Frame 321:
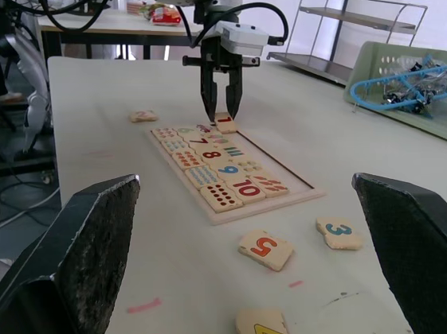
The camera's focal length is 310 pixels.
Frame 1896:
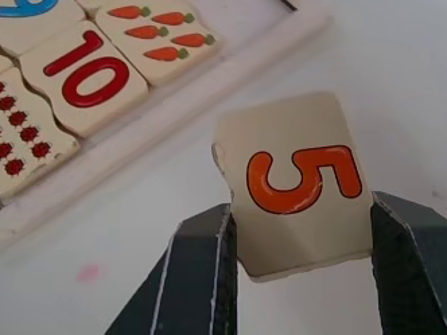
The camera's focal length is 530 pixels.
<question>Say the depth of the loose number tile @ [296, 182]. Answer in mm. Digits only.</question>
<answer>99</answer>
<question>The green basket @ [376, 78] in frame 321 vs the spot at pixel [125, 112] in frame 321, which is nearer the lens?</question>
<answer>spot at pixel [125, 112] in frame 321</answer>
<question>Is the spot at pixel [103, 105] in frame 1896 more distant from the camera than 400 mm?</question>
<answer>no</answer>
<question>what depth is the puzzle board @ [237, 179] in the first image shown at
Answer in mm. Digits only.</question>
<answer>309</answer>
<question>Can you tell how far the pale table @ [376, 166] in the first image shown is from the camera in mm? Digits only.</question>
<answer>372</answer>
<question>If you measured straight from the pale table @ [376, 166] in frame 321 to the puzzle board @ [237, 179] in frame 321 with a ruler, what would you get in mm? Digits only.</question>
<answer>180</answer>
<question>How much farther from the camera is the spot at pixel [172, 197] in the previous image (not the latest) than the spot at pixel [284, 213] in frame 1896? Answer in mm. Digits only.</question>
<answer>182</answer>
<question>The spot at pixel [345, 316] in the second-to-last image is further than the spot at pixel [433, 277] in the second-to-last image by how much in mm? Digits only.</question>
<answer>122</answer>
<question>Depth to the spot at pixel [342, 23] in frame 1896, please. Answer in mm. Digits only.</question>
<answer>176</answer>
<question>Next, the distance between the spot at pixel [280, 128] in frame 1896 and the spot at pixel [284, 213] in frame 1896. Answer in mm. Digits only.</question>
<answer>18</answer>
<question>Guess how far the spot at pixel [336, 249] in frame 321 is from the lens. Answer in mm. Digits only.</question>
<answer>241</answer>
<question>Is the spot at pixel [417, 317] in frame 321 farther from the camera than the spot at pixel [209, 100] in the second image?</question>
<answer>no</answer>
